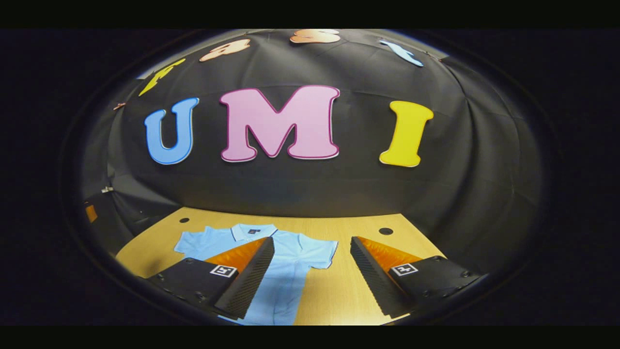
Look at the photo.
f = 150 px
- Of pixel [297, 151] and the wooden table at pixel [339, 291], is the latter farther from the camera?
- no
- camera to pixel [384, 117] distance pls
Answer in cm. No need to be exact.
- 38 centimeters
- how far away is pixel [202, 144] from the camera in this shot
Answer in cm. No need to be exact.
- 39 centimeters
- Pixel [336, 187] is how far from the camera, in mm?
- 537 millimeters
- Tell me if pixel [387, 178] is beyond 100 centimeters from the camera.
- no
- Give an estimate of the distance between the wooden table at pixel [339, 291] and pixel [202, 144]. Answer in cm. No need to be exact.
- 66 centimeters
